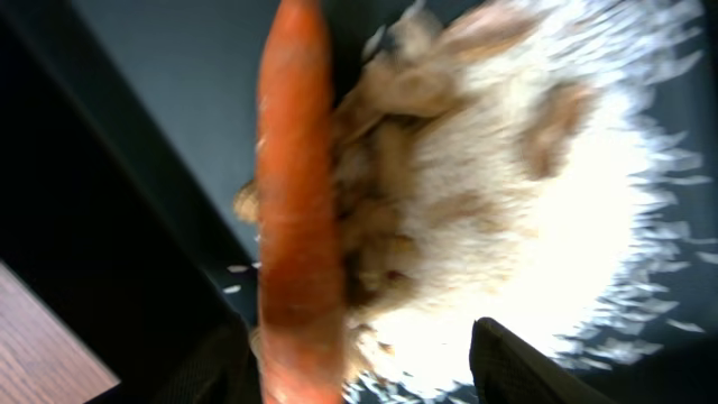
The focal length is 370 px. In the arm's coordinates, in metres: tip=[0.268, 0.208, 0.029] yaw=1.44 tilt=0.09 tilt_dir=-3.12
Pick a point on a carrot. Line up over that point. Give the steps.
Carrot: at (303, 306)
Going straight down, the gripper lands at: (358, 287)
Offset right in the picture ≈ -0.014 m
Offset up in the picture ≈ 0.006 m, after correcting for the viewing angle (in raw pixels, the point is below the landing spot)
Picture right, in the arm's axes = (cos(yaw), sin(yaw)) = (cos(1.44), sin(1.44)) = (0.130, 0.991)
Picture up, in the arm's axes = (-sin(yaw), cos(yaw)) = (-0.991, 0.130)
Move = offset right × picture right + offset up × picture up = -0.014 × (0.130, 0.991) + 0.006 × (-0.991, 0.130) = (-0.008, -0.013) m
Goal = tip + move = (0.268, 0.208) + (-0.008, -0.013) = (0.260, 0.195) m
Length of the move = √((-0.008)² + (-0.013)²) = 0.015 m
Lined up to begin with (within 0.02 m)? 0.015 < 0.02, so yes
